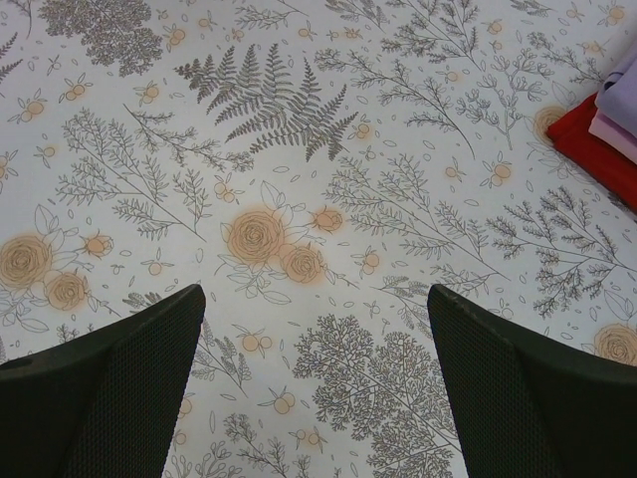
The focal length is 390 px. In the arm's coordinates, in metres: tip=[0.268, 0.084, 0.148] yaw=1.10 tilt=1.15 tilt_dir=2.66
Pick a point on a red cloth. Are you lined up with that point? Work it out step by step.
Red cloth: at (602, 161)
Where the gripper would land if it went straight down: (311, 323)
Gap right in the picture ≈ 0.222 m
Gap up in the picture ≈ 0.121 m
Picture right, in the arm's axes = (cos(yaw), sin(yaw)) = (cos(1.10), sin(1.10)) = (0.454, 0.891)
Picture up, in the arm's axes = (-sin(yaw), cos(yaw)) = (-0.891, 0.454)
Move = gap right × picture right + gap up × picture up = 0.222 × (0.454, 0.891) + 0.121 × (-0.891, 0.454) = (-0.007, 0.253) m
Target = tip + move = (0.268, 0.084) + (-0.007, 0.253) = (0.261, 0.337) m
Distance to move = √((-0.007)² + 0.253²) = 0.253 m
Lined up (within 0.02 m)? 0.253 ≥ 0.02, so no
